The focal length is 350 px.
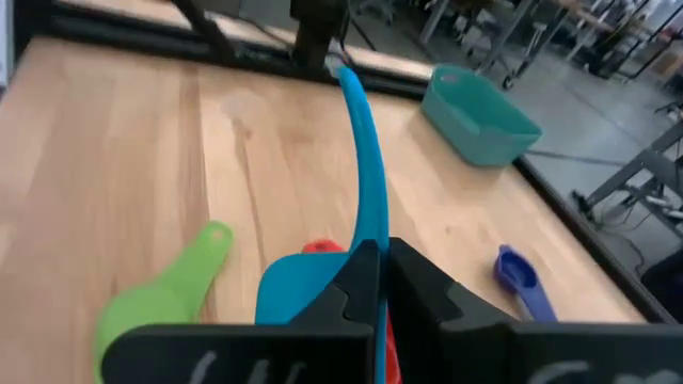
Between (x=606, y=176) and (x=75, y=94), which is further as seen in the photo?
(x=606, y=176)

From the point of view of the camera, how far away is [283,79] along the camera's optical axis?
541mm

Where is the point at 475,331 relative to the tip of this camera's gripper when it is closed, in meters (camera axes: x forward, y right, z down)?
(-0.063, 0.007, 0.000)

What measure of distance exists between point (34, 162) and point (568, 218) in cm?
66.8

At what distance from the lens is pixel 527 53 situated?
3.626 metres

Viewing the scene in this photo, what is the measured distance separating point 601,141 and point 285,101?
419.0 cm

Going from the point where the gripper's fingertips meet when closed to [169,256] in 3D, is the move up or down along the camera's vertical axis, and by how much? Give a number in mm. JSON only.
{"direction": "down", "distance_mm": 33}

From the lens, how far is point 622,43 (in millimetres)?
4647

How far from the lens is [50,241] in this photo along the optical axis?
0.257 metres

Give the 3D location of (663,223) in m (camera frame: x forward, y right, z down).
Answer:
(2.738, 2.560, 0.238)

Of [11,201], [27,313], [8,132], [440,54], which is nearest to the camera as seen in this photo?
[27,313]

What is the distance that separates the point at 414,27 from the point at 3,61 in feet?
13.454

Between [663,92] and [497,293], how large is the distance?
6540 mm

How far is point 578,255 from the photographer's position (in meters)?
0.495

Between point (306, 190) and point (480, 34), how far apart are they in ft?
14.040

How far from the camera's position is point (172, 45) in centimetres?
47.0

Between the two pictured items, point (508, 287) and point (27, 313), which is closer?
point (27, 313)

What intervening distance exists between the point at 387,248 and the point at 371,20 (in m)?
3.854

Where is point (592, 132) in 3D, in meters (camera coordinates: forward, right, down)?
(3.689, 2.687, -0.658)

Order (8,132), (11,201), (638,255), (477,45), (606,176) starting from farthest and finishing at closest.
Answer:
(477,45), (606,176), (638,255), (8,132), (11,201)

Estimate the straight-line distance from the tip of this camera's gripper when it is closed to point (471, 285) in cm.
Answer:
31.2

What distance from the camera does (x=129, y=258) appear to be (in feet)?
0.883

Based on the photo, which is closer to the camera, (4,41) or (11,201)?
(11,201)

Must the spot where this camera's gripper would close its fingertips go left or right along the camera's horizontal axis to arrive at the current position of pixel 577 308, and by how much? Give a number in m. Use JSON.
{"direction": "right", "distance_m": 0.273}

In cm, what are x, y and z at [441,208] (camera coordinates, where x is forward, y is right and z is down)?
(45.6, 12.9, 2.0)

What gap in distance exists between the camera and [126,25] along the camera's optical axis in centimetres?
46.5

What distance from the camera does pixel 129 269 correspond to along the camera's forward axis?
0.864 feet
